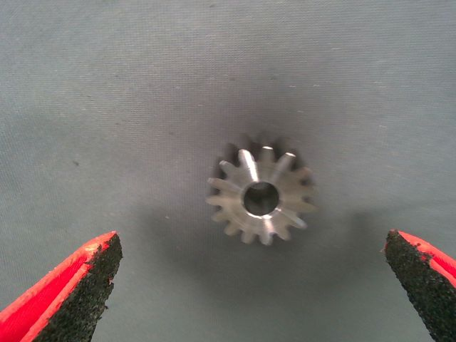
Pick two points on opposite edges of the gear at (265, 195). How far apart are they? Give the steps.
Physical size ≈ 4.2 cm
Edges: (208, 203), (313, 189)
Apparent size = √((313 − 208)² + (203 − 189)²) = 106 px
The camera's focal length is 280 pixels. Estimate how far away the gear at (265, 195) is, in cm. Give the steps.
Distance = focal length × physical size / apparent size = 280 × 4.2 / 106 = 11.1 cm
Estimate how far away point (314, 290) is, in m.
0.151
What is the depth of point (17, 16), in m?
0.106
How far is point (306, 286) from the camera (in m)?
0.151
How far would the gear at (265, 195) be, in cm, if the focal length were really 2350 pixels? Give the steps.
Distance = focal length × physical size / apparent size = 2350 × 4.2 / 106 = 93.1 cm
